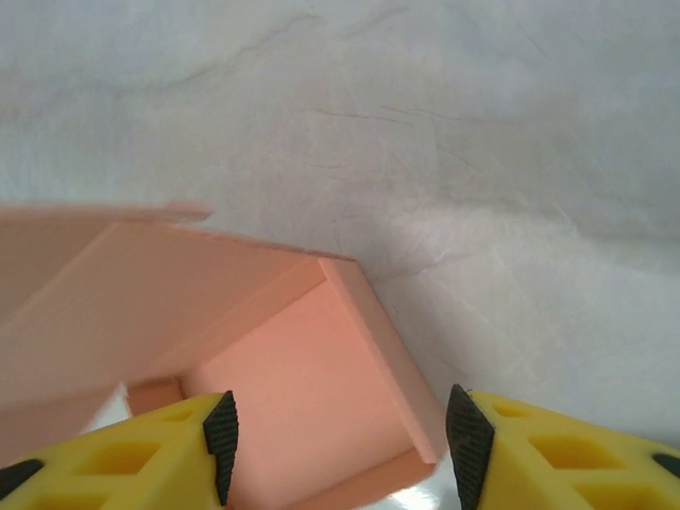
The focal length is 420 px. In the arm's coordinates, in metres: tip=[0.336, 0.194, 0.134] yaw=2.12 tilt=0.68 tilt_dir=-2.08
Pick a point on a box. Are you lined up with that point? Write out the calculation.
Box: at (138, 298)
Going straight down, the gripper lands at: (435, 353)
Error right in the picture ~ -0.079 m
Error up in the picture ~ 0.027 m
Picture right, in the arm's axes = (cos(yaw), sin(yaw)) = (cos(2.12), sin(2.12)) = (-0.522, 0.853)
Picture up, in the arm's axes = (-sin(yaw), cos(yaw)) = (-0.853, -0.522)
Move = error right * picture right + error up * picture up = -0.079 * (-0.522, 0.853) + 0.027 * (-0.853, -0.522) = (0.018, -0.081) m
Goal = tip + move = (0.336, 0.194) + (0.018, -0.081) = (0.354, 0.113) m
Length of the move = sqrt(0.018**2 + (-0.081)**2) = 0.083 m
Lined up (within 0.02 m)? 0.083 >= 0.02, so no
